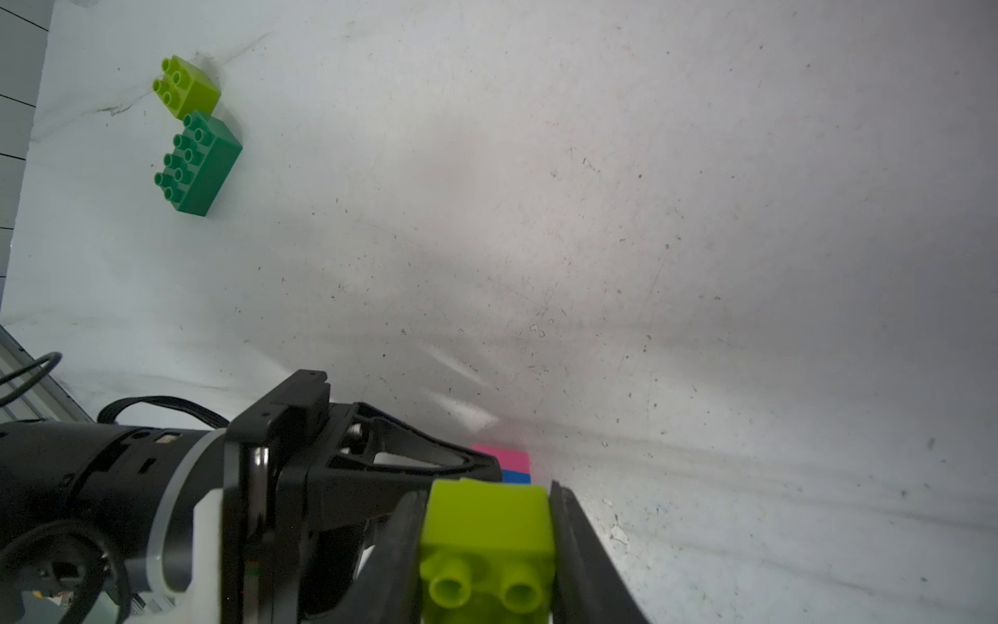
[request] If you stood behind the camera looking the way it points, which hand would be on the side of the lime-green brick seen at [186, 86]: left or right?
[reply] left
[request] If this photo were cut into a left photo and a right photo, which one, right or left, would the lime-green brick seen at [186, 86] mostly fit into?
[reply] left
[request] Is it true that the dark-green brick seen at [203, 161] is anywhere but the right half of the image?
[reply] yes
